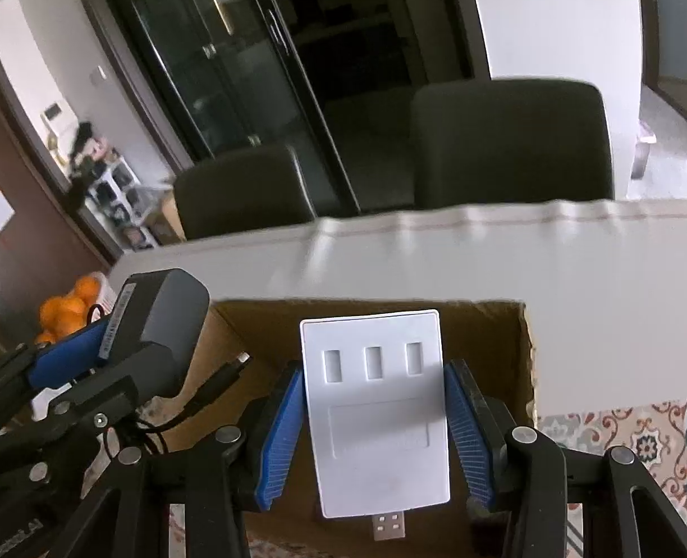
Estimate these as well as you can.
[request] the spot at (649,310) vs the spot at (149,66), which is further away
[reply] The spot at (149,66) sits farther back.
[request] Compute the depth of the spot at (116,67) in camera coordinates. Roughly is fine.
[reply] About 46 in.
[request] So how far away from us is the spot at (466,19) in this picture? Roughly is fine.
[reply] It's roughly 33 in from the lens.
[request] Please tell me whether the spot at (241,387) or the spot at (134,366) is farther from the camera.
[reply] The more distant is the spot at (241,387).
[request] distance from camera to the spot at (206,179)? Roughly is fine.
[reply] 26 in.
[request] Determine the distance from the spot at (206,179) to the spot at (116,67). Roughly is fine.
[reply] roughly 50 in
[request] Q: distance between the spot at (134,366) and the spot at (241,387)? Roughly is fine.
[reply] My estimate is 8 in.
